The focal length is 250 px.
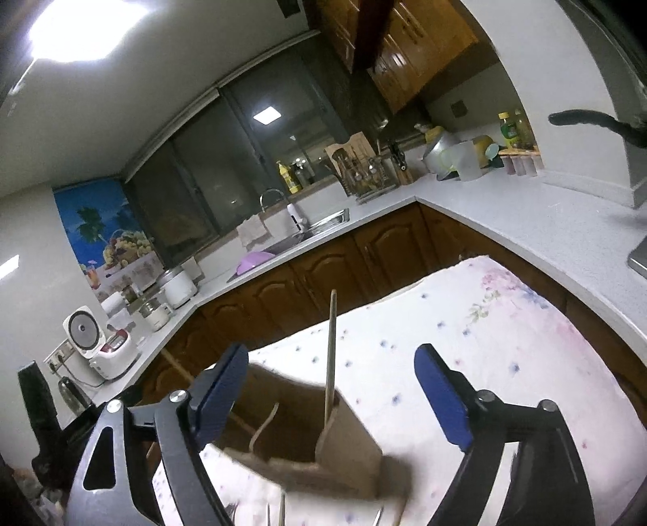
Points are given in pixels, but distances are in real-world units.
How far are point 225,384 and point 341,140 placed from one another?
1.839m

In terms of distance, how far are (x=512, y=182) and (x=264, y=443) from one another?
3.043 feet

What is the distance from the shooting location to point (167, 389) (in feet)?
3.181

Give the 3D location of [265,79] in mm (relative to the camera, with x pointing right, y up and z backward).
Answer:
(-494, 1558, -1458)

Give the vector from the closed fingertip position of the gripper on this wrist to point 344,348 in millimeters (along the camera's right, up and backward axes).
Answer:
(29, -97, -330)

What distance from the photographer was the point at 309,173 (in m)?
1.692

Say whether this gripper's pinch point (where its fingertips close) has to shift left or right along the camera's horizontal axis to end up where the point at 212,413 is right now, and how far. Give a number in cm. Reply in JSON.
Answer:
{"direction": "left", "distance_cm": 4.3}

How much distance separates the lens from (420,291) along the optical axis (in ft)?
1.576

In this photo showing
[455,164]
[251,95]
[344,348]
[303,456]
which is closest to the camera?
[303,456]

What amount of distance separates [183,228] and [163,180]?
1.684ft

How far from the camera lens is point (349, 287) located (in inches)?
51.33

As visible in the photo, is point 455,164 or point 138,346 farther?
point 138,346

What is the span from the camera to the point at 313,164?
1.705m

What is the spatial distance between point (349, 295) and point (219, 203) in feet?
4.484

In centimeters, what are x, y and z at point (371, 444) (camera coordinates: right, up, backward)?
(4.6, -17.7, -22.0)

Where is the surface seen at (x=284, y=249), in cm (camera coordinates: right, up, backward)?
(-27.6, 17.8, -153.9)

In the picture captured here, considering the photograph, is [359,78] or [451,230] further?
[359,78]

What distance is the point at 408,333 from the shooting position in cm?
41.3

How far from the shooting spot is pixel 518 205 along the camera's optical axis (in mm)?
478

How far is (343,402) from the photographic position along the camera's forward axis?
0.197m

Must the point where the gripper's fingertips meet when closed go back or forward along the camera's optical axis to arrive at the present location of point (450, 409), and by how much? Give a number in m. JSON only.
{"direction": "back", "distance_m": 0.056}

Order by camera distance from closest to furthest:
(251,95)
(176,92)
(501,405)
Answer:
(501,405) → (176,92) → (251,95)

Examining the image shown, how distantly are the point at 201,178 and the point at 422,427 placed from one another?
7.292 feet

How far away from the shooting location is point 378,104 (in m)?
1.472

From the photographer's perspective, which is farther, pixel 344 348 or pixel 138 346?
pixel 138 346

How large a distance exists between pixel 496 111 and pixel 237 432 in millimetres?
1396

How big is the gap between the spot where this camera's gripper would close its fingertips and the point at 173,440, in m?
0.092
